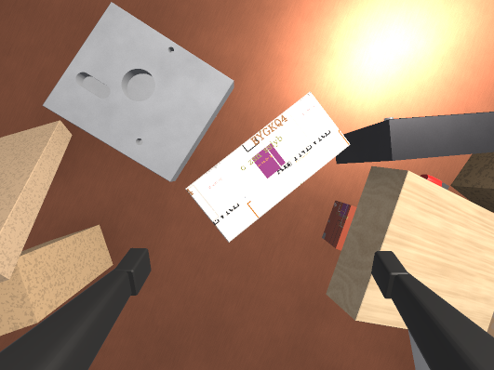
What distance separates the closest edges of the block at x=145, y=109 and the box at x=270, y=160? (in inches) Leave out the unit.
1
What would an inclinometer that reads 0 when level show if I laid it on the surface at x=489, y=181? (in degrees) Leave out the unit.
90
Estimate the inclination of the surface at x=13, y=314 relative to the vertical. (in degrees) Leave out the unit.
90
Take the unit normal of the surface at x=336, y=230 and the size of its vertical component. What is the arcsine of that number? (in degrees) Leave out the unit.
0
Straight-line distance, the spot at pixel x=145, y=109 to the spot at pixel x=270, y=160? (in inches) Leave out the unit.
6
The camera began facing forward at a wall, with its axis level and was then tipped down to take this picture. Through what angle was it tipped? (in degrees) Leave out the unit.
86
